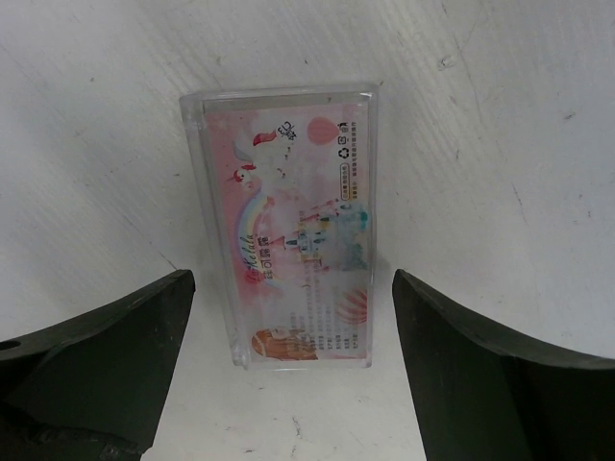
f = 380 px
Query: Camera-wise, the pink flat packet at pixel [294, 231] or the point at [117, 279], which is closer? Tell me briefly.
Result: The pink flat packet at pixel [294, 231], I think.
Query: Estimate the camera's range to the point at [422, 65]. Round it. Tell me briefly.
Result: The point at [422, 65] sits about 0.12 m away.
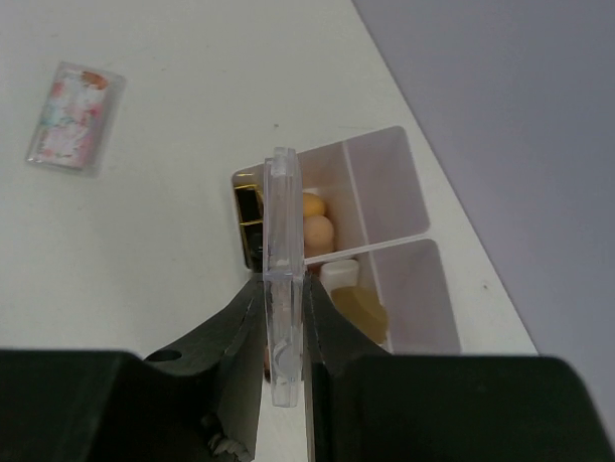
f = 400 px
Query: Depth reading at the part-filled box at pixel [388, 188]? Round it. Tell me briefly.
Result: Somewhere near 0.35 m.
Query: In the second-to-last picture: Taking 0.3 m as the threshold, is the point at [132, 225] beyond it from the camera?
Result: No.
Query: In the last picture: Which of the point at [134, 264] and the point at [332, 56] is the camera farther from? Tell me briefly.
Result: Probably the point at [332, 56].
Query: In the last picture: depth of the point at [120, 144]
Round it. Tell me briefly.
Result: About 0.41 m.
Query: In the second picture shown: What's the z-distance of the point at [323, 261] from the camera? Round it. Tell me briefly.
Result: 0.33 m.
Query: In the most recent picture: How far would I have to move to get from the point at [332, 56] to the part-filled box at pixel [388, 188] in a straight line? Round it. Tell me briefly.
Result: They're about 0.23 m apart.
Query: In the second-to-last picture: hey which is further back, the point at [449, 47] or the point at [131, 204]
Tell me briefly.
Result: The point at [131, 204] is further.
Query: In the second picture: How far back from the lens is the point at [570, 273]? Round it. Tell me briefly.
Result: Its depth is about 0.37 m.
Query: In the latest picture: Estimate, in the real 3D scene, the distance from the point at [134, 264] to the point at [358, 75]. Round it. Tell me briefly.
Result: Close to 0.34 m.
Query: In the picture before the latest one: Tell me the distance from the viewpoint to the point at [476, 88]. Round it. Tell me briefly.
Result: 0.12 m.
